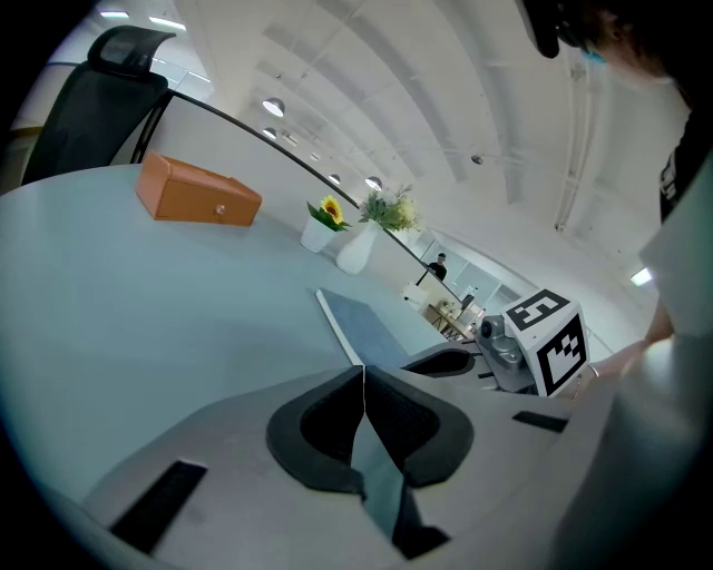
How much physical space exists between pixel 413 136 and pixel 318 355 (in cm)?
468.8

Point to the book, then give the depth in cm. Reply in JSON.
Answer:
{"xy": [367, 330], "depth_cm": 27.6}

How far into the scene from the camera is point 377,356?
0.726 feet

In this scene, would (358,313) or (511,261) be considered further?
(511,261)

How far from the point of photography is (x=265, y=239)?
1.203 ft

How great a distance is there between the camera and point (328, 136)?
4124 millimetres

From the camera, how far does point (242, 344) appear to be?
0.417ft

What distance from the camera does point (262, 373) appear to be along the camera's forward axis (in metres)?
0.118

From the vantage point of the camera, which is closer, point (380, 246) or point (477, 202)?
point (380, 246)

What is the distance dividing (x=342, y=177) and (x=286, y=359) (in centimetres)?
623.1

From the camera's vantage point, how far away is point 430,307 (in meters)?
1.811

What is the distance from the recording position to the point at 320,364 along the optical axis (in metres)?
0.167

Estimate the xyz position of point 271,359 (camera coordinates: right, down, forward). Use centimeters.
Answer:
(-8.1, 6.8, 13.5)

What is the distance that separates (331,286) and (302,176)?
19.07 inches

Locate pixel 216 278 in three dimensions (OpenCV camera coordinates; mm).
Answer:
(-171, -6, 165)

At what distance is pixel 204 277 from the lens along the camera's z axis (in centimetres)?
15.3

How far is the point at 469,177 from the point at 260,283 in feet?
15.601

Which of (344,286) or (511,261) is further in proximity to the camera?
(511,261)
